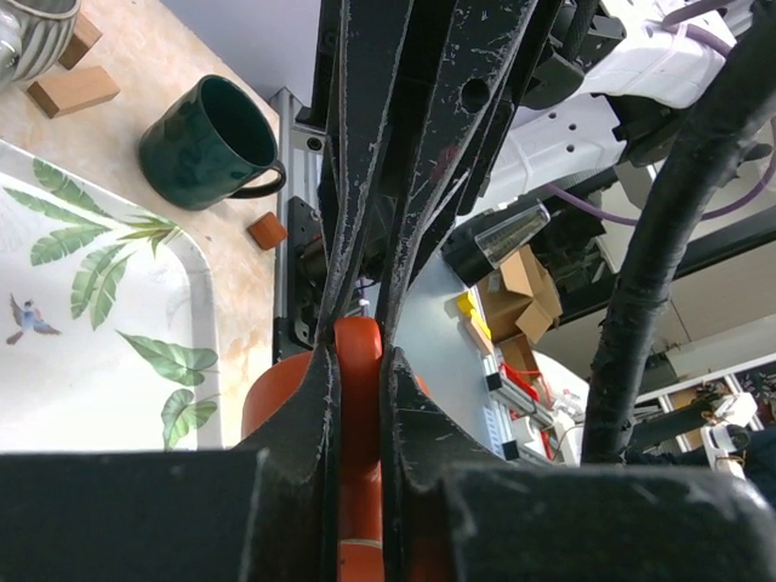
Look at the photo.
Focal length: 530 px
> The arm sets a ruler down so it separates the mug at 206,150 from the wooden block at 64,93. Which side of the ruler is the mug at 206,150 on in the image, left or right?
Right
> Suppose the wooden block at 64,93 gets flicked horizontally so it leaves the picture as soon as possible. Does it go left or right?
Left
